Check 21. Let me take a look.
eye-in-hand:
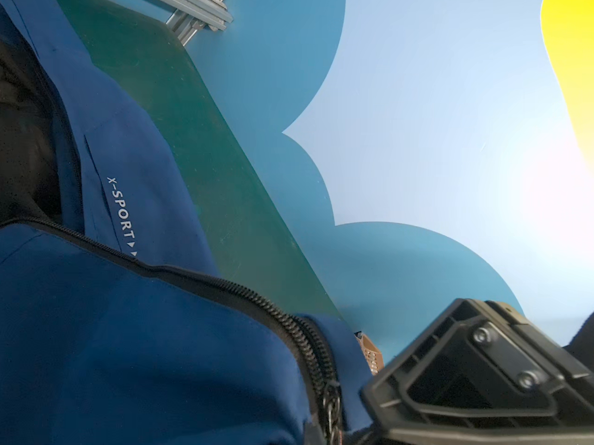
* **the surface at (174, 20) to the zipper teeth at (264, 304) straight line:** 24.9 inches.
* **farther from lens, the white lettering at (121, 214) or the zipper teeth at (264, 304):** The white lettering.
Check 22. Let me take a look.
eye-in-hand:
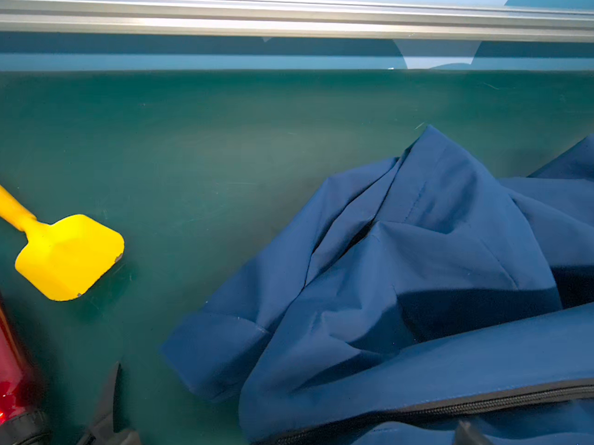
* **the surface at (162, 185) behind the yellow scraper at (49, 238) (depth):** 2.7 inches.
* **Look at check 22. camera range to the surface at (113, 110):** 15.4 inches.
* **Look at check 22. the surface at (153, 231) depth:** 11.9 inches.
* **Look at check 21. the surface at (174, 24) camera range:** 23.5 inches.
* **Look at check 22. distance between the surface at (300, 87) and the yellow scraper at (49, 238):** 13.8 inches.
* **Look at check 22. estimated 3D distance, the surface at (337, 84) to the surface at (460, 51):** 8.7 inches.
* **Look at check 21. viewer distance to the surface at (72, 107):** 10.5 inches.
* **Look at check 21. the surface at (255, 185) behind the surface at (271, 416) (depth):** 20.5 inches.
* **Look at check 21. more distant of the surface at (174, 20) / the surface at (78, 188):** The surface at (174, 20).
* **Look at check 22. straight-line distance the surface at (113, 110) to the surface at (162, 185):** 5.2 inches.
